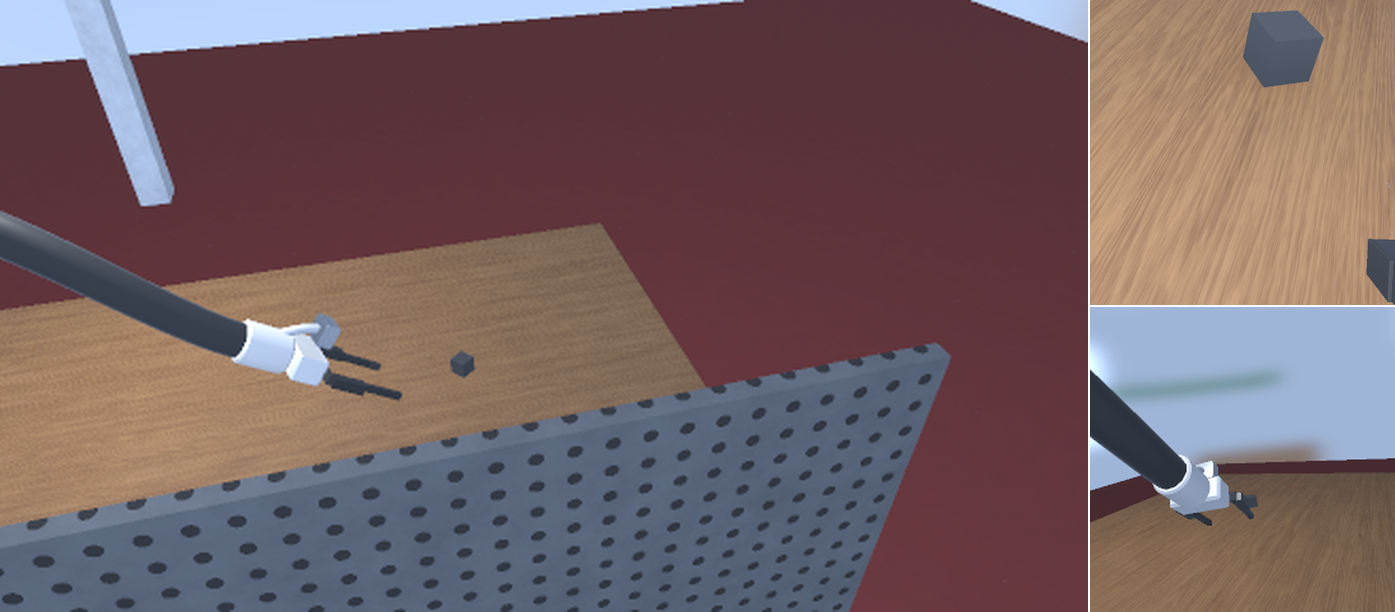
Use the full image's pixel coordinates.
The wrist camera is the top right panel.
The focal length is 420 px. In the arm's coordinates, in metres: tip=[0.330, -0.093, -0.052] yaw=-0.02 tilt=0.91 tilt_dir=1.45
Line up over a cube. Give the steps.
Cube: at (1282, 47)
Spot straight below the gripper: (1217, 270)
Offset right in the picture ~ 0.024 m
Offset up in the picture ~ 0.100 m
Picture right, in the arm's axes = (cos(yaw), sin(yaw)) = (cos(-0.02), sin(-0.02)) = (1.000, -0.020)
Picture up, in the arm's axes = (-sin(yaw), cos(yaw)) = (0.020, 1.000)
Move = offset right * picture right + offset up * picture up = 0.024 * (1.000, -0.020) + 0.100 * (0.020, 1.000) = (0.026, 0.100) m
Goal = tip + move = (0.330, -0.093) + (0.026, 0.100) = (0.356, 0.007) m
Length of the move = sqrt(0.026**2 + 0.100**2) = 0.103 m
Already lined up (within 0.02 m)? 0.103 >= 0.02, so no
